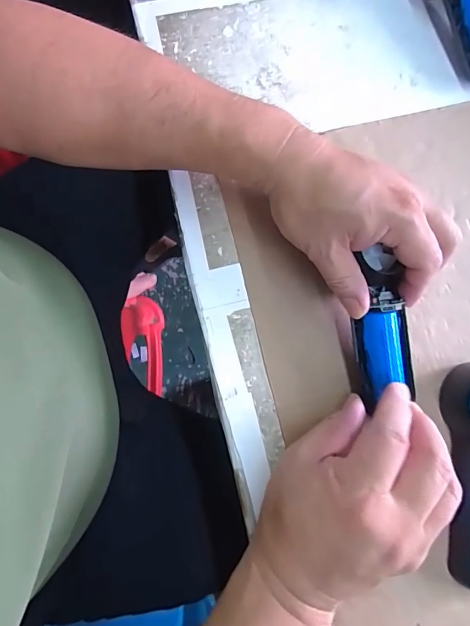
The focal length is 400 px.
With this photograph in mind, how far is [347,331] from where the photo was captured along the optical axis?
0.34m

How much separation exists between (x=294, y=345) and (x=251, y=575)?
0.521 feet

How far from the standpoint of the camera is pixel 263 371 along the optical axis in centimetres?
32.8

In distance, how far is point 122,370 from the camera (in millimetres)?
519

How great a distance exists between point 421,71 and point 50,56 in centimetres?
32.6

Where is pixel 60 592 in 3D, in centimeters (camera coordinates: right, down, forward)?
(-17.9, 27.6, 44.1)

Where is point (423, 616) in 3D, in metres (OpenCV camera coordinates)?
(0.127, 0.204, 0.329)

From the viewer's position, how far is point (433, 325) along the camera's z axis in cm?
34.4

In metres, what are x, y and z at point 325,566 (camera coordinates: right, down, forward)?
(0.049, 0.138, 0.257)

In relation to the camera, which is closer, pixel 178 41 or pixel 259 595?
pixel 259 595

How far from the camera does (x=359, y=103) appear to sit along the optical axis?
0.35 metres

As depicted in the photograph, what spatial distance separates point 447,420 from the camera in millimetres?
338

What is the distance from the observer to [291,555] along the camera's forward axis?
26.3 centimetres

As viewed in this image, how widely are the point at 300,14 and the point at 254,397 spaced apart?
34.4 cm

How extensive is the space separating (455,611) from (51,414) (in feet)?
1.01

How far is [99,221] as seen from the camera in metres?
0.56

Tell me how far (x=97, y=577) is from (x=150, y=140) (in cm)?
44.2

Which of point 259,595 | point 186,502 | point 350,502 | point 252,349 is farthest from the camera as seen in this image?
point 186,502

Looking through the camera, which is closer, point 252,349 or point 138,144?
point 138,144

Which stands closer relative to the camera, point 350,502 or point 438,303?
point 350,502

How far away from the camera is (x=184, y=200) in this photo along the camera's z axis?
326 mm

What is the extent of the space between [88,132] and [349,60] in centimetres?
25.5

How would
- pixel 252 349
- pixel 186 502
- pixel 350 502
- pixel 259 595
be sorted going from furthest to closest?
pixel 186 502 > pixel 252 349 > pixel 259 595 > pixel 350 502
